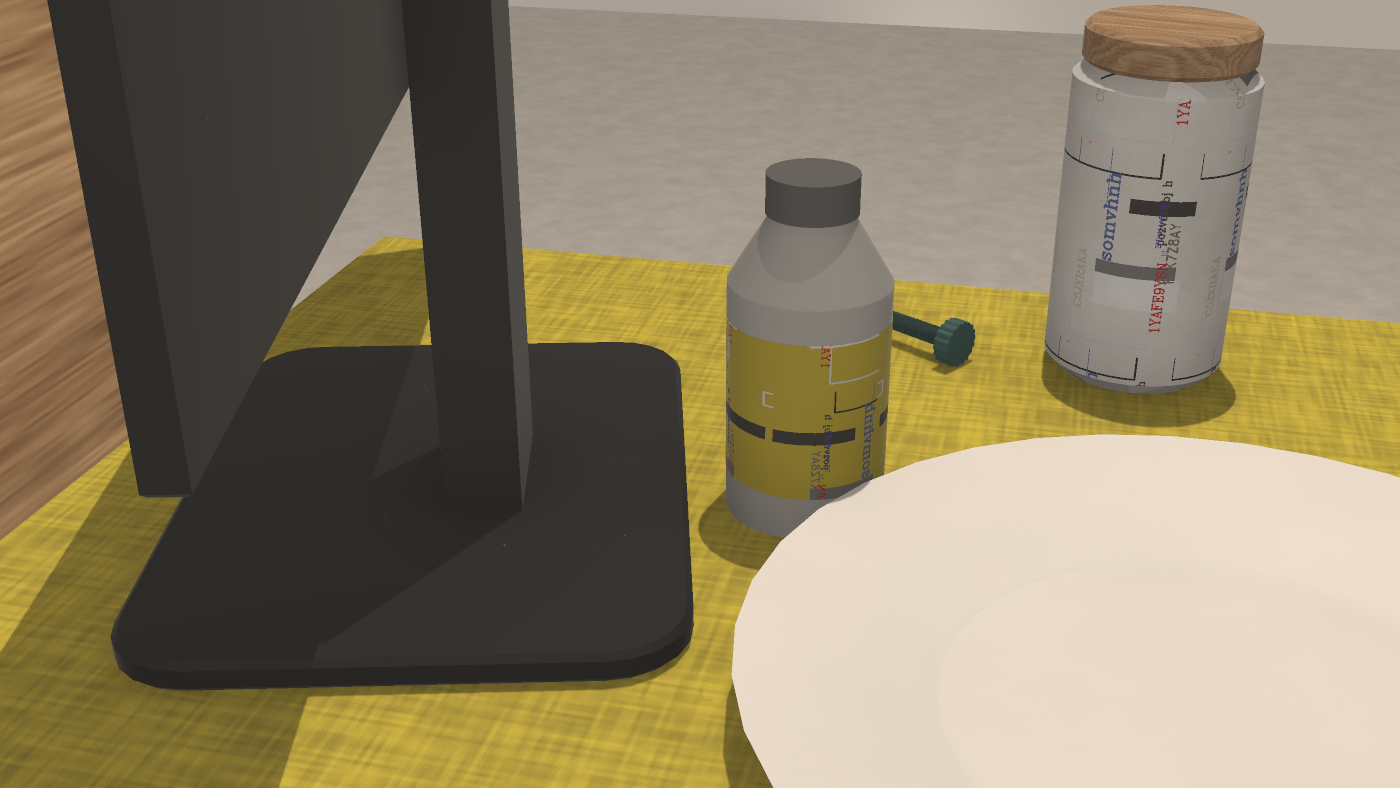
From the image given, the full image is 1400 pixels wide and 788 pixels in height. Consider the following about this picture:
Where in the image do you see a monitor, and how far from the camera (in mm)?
[350,433], 555 mm

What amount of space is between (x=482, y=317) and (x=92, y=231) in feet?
0.854

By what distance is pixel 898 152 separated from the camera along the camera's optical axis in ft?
12.027

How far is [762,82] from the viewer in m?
4.264

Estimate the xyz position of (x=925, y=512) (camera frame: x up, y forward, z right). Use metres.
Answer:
(-0.038, 0.492, 0.072)

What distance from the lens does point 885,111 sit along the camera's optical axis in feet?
13.097

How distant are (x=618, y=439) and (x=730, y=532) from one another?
0.206 feet

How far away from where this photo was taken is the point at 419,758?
0.407 meters

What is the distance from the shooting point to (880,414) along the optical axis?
501 mm

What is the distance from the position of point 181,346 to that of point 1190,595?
337 millimetres

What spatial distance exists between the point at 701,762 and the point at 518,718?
5.4 centimetres

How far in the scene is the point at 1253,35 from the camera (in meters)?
0.553

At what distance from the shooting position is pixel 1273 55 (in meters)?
4.527

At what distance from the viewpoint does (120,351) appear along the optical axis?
0.733 ft

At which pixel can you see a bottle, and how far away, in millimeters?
(806, 350), 477 millimeters

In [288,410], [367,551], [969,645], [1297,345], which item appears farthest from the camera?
[1297,345]

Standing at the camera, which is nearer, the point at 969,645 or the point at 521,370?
the point at 969,645

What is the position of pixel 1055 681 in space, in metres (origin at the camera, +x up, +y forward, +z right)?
(-0.080, 0.430, 0.099)

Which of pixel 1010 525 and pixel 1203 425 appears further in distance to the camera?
pixel 1203 425
